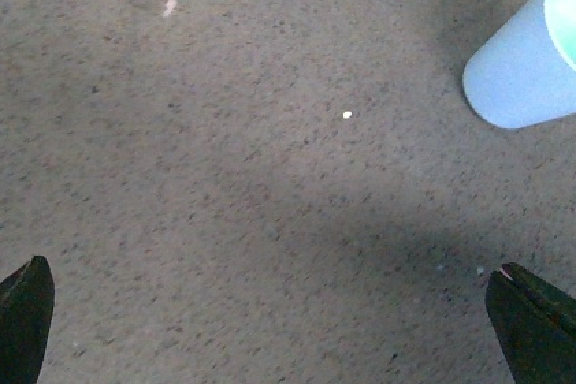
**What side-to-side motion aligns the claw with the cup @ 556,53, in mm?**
right by 163

